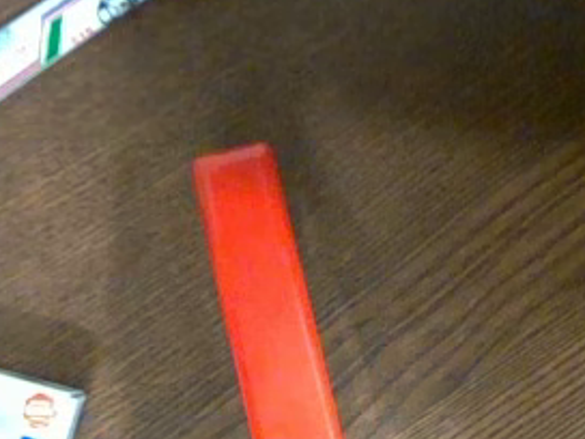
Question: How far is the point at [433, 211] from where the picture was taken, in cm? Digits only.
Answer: 20.7

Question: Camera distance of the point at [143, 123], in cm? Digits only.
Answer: 21.3

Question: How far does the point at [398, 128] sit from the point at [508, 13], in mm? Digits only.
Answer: 52

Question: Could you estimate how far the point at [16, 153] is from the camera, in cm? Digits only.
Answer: 21.2

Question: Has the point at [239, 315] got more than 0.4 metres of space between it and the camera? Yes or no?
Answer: No.

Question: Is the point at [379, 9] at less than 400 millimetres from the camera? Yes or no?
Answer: Yes.

